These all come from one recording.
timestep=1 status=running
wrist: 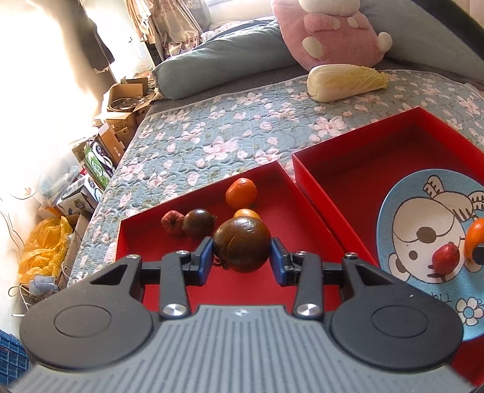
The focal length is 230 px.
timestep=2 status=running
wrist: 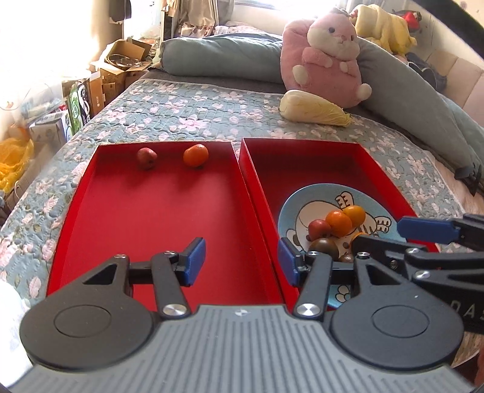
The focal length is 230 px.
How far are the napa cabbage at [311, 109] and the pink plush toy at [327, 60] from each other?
~22.8 cm
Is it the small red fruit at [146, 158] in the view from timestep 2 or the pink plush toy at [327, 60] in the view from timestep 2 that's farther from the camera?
the pink plush toy
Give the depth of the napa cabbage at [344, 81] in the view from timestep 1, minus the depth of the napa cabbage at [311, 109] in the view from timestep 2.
-13.1 cm
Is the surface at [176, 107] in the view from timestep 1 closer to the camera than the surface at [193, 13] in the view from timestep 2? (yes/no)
yes
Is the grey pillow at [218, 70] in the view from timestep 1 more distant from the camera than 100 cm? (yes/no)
no
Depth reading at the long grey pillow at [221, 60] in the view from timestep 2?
~69.5 cm
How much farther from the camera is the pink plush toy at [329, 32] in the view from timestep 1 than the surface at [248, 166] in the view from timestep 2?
16.3 cm
